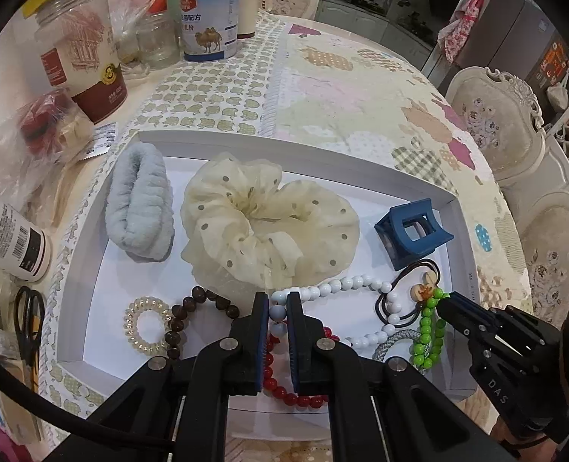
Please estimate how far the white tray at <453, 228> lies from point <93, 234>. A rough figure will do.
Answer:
Estimated: 340 mm.
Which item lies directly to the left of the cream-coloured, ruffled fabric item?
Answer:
A light grey, fuzzy item
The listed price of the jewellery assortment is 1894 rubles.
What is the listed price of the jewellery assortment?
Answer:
The listed price of the jewellery assortment is 1894 rubles.
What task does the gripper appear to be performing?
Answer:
The gripper appears to be handling strands of beads in a box of accessories.
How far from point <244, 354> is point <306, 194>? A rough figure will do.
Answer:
Close to 119 mm.
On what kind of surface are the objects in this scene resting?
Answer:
A table with a patterned tablecloth
